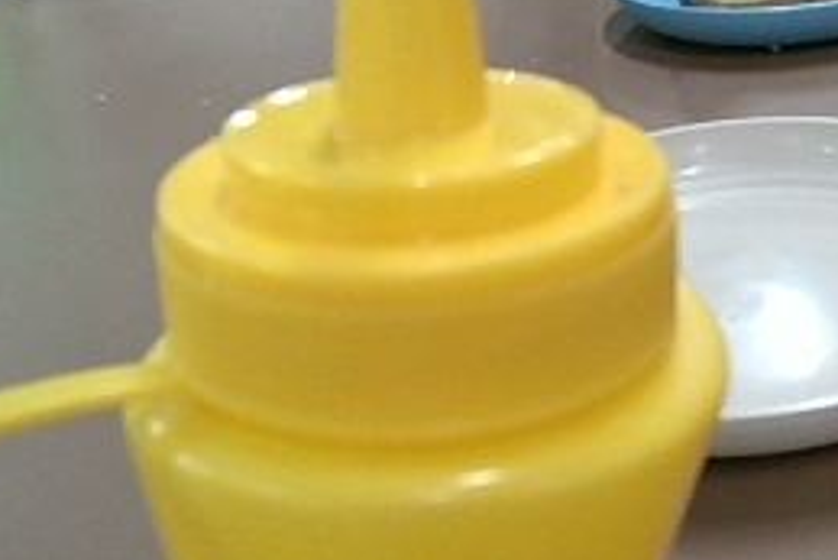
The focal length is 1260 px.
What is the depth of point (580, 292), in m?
0.080
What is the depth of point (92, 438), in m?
0.388
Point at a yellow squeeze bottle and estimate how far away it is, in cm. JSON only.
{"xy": [431, 419], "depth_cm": 7.9}
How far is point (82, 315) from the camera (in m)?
0.462
